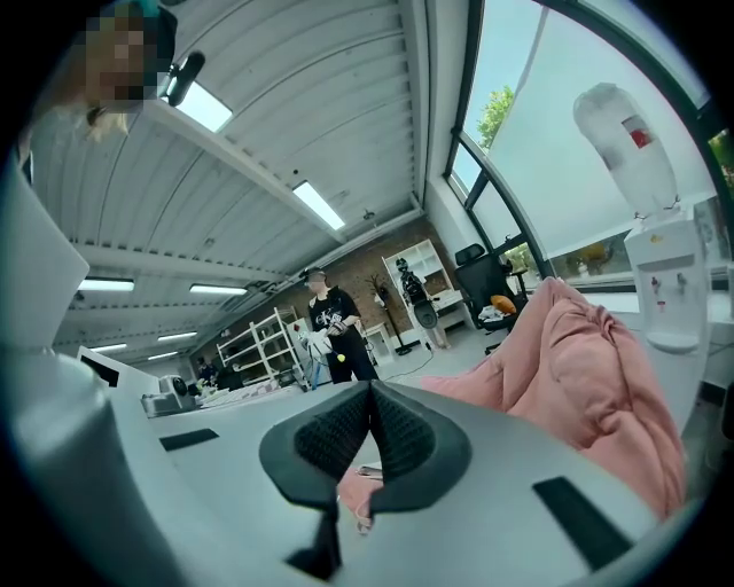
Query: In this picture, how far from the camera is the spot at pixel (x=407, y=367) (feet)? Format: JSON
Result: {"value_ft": 9.9}
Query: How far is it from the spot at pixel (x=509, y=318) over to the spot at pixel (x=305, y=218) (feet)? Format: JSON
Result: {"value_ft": 11.7}
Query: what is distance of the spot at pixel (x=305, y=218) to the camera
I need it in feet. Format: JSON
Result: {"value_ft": 10.2}
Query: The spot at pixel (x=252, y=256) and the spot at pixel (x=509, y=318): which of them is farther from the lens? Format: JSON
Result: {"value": "spot at pixel (x=252, y=256)"}
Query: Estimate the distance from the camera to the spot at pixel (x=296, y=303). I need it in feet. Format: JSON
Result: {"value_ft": 16.4}
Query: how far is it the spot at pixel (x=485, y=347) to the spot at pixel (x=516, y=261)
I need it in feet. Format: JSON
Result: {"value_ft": 4.5}
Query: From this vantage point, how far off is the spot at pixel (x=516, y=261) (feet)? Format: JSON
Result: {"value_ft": 7.0}
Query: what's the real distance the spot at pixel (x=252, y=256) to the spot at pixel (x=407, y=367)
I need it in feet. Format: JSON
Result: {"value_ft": 13.0}
